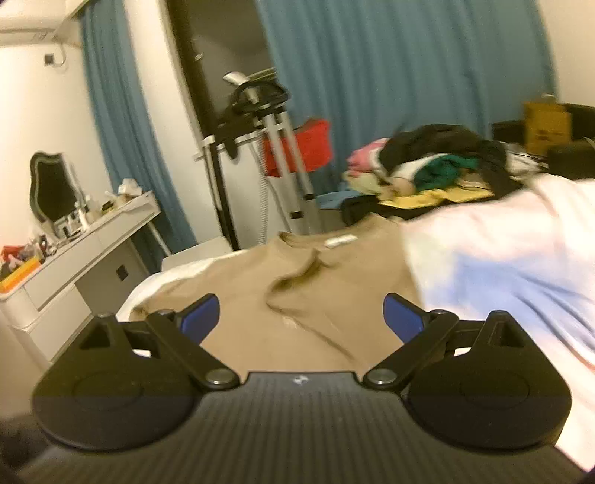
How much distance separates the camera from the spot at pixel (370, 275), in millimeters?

395 mm

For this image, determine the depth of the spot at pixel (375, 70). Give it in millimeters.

1213 mm

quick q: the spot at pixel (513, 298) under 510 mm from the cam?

yep

